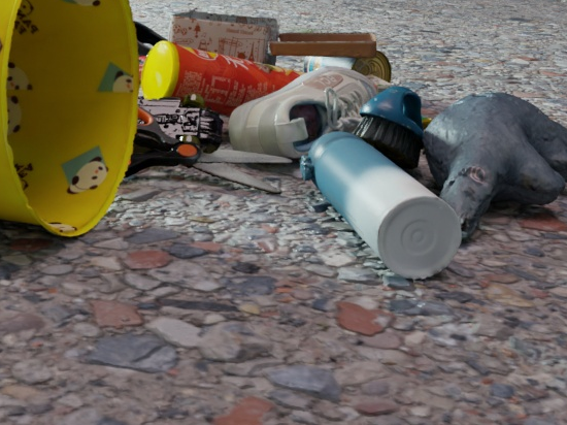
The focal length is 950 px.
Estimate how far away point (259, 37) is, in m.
1.19
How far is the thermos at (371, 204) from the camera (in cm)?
78.2
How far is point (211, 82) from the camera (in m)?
1.04
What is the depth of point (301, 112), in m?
0.98
